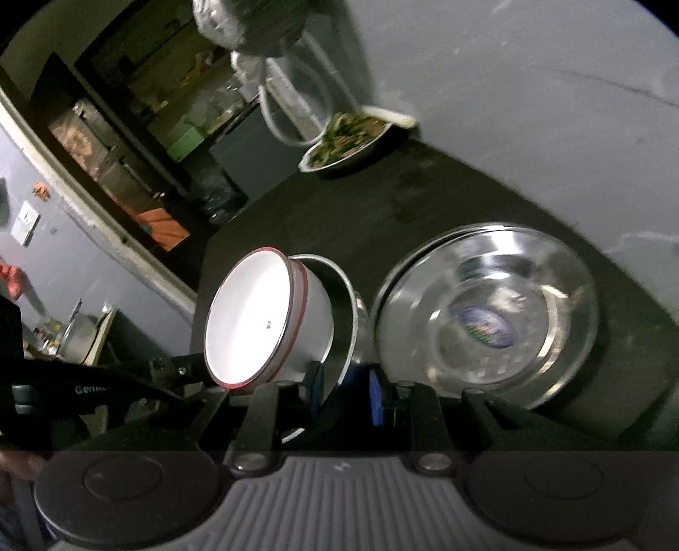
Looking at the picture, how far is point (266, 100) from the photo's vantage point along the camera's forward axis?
665mm

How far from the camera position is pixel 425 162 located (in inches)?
16.72

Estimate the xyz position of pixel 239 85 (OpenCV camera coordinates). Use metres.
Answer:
(-0.695, -1.373, 1.700)

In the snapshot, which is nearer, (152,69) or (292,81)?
(292,81)

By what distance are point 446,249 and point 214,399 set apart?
0.228 metres

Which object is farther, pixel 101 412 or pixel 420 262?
pixel 101 412

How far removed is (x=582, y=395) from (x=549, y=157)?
19.3cm

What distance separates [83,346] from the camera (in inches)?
34.18

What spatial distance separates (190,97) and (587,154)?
2.248 metres

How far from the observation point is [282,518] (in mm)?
39

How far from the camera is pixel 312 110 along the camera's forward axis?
2.676ft

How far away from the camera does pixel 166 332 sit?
114.3cm

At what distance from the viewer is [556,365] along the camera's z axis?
5.92 inches

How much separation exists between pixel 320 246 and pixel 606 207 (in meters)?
0.344

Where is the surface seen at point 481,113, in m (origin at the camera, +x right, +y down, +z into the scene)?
(0.143, -0.182, 0.264)

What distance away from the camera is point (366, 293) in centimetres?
32.0

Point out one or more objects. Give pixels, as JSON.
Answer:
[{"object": "white red-rimmed enamel bowl", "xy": [263, 326]}]

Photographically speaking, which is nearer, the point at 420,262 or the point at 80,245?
the point at 420,262
